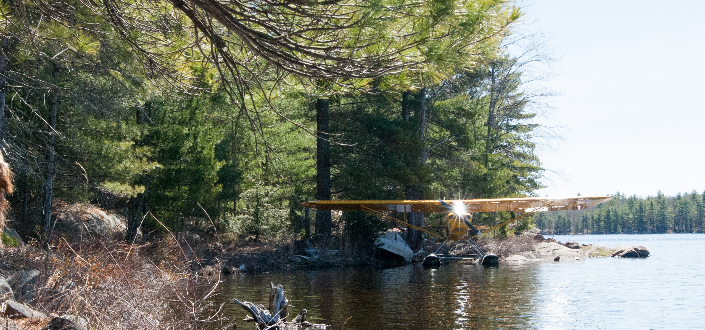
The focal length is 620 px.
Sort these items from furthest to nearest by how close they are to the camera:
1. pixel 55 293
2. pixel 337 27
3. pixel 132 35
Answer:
pixel 55 293, pixel 132 35, pixel 337 27

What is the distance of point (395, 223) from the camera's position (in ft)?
99.8

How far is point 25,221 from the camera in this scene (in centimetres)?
1708

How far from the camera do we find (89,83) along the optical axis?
14.1m

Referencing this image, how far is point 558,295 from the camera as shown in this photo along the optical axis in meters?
16.0

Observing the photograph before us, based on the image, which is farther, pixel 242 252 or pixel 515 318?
pixel 242 252

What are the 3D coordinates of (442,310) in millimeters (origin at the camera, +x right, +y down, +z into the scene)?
(1923, 3122, 13307)

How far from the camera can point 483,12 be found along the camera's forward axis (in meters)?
4.10

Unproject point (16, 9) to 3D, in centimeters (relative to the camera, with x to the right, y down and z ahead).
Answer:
(-258, -120, 482)

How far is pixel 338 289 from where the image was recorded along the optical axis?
17.1 metres

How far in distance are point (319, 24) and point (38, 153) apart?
13.0 metres

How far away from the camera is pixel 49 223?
13847 mm

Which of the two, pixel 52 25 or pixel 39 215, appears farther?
pixel 39 215

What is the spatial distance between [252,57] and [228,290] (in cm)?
1150

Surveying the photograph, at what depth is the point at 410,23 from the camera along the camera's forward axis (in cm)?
442

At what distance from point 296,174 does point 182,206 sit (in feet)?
21.8

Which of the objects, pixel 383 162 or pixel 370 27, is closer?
pixel 370 27

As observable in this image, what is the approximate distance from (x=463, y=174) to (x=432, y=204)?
9.11 meters

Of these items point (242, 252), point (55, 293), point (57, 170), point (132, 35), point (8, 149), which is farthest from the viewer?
point (242, 252)

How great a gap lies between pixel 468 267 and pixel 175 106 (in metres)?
13.5

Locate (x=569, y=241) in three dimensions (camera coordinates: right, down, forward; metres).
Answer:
(15.71, 5.53, 44.90)

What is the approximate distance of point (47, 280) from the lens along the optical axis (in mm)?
7409

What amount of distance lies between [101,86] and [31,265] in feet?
21.6
